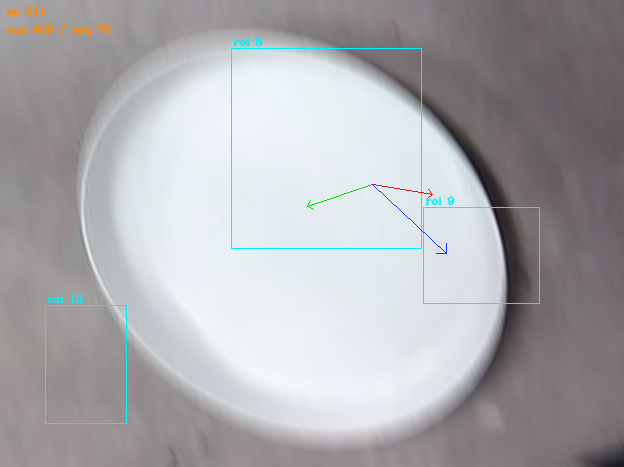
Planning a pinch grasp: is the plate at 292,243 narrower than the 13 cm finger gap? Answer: no
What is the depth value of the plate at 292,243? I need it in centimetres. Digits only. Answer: 38.6
